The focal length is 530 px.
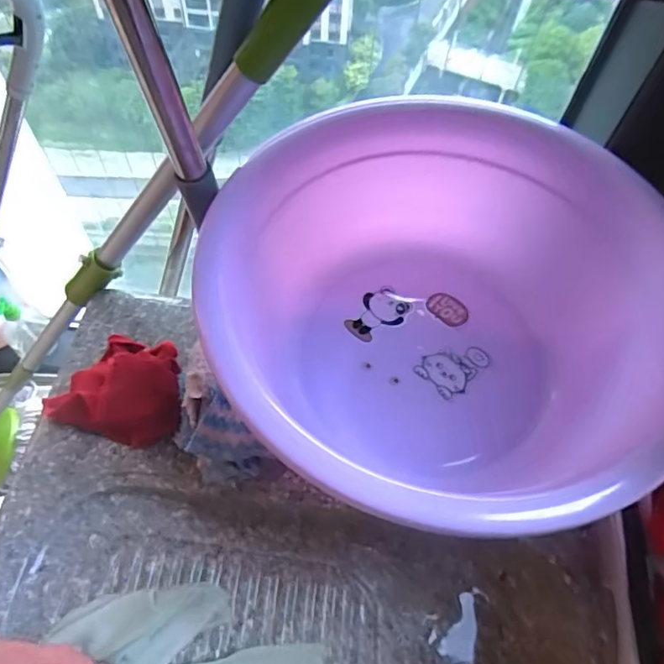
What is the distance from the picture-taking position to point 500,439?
502 mm

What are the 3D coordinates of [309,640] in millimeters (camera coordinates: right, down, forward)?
(-21, 276, 482)

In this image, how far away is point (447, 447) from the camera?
51.2cm

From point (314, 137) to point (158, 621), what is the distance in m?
0.44

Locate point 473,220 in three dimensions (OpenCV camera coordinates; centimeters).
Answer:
(15.7, -12.5, 59.1)

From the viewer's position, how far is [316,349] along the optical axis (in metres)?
0.55

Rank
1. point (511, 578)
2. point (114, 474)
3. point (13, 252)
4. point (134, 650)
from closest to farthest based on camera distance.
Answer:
point (134, 650) → point (114, 474) → point (511, 578) → point (13, 252)

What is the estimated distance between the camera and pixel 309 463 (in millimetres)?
332

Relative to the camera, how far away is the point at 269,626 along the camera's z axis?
0.48 m

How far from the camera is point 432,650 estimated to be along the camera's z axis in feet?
1.65

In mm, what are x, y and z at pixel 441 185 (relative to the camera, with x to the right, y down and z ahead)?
(117, -159, 573)

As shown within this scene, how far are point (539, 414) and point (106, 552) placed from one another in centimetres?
41.3

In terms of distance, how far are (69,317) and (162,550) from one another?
31.7 centimetres

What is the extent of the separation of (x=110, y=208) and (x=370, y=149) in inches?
32.05

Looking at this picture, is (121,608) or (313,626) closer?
(121,608)

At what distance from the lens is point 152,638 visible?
0.43 m

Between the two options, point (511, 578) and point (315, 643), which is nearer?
point (315, 643)

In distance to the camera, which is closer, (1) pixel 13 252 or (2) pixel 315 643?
(2) pixel 315 643

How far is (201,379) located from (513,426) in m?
0.29

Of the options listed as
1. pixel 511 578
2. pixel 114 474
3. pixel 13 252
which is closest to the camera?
pixel 114 474

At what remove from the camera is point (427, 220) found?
1.965 ft

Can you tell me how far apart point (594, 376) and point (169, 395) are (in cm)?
38.7

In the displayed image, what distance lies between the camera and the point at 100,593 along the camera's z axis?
45.8 centimetres
